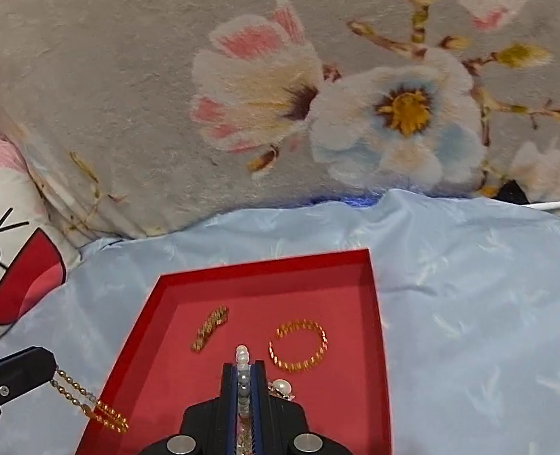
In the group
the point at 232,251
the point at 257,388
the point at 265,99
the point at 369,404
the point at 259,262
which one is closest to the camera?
the point at 257,388

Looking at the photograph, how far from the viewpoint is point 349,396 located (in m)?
0.27

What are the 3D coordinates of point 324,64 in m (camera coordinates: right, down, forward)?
(0.053, -0.184, 0.368)

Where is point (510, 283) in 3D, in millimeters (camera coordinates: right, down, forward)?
(240, 46, 309)

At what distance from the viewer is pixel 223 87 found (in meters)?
0.41

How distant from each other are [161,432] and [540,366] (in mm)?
353

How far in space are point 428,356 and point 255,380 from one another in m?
0.24

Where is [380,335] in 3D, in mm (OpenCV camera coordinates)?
(81, 82, 263)

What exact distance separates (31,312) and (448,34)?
27.53 inches

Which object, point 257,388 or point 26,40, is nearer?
point 257,388

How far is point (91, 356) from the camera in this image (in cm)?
36.8

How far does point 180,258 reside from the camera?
48.3 cm

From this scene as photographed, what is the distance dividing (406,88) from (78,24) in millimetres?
404

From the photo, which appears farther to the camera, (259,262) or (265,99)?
(265,99)

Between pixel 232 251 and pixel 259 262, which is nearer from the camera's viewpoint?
pixel 259 262

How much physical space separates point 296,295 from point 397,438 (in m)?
0.20

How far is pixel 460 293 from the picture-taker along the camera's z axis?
324mm

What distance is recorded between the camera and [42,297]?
0.49 meters

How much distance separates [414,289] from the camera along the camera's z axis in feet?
1.14

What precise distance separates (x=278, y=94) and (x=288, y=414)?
0.38 meters

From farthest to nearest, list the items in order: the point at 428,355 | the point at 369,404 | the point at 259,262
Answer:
the point at 259,262 > the point at 428,355 > the point at 369,404

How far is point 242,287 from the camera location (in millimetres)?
397

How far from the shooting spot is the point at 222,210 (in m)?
0.55
